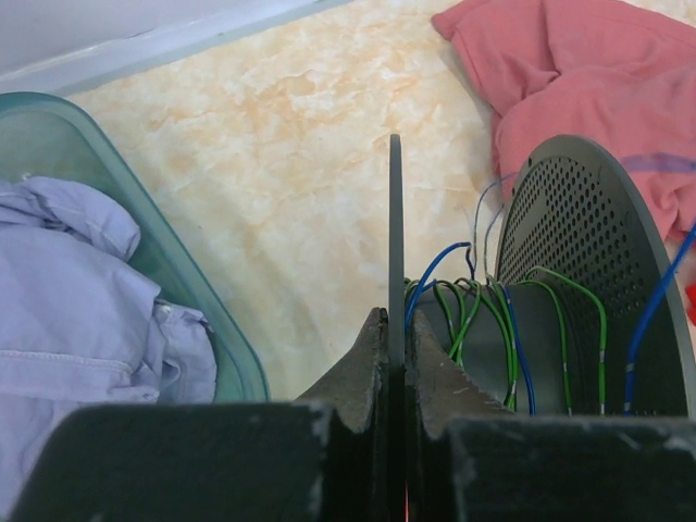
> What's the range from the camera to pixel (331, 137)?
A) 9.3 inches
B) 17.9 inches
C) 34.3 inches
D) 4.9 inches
B
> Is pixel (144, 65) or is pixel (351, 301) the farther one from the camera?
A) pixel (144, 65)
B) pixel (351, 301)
A
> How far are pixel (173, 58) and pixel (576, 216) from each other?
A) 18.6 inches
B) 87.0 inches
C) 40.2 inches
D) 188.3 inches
A
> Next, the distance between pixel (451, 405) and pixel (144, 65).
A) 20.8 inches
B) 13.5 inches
A
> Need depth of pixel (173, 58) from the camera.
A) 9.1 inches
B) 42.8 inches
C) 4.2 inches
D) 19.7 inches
D
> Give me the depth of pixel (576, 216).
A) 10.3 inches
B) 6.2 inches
B
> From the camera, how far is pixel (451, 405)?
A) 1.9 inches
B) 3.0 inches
B
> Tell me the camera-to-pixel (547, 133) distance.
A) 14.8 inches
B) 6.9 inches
A
